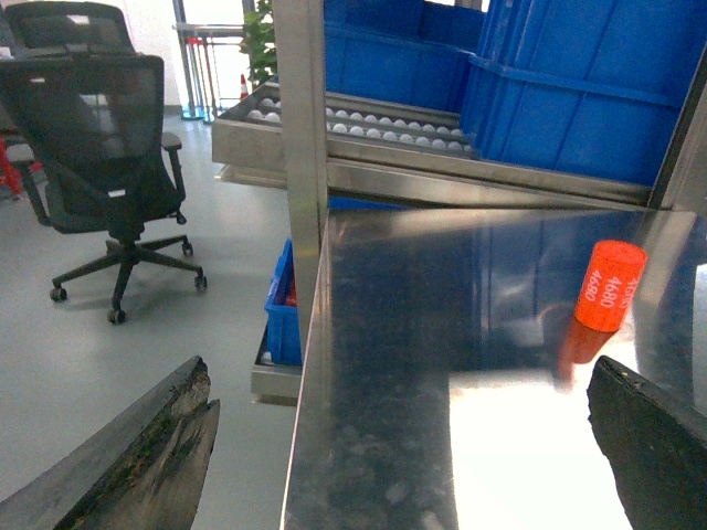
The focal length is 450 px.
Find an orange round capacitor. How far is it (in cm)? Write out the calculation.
Position in the image: (616, 264)
Opposite edges: (595, 329), (624, 242)
Span in the image = √((624 - 595)² + (329 - 242)²) = 92 px
True span ≈ 9.3 cm
Distance = focal length · true span / span in the image = 450 · 9.3 / 92 = 45.5 cm
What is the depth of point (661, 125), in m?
0.768
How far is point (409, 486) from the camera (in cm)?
29.8
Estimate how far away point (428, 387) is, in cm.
38.2
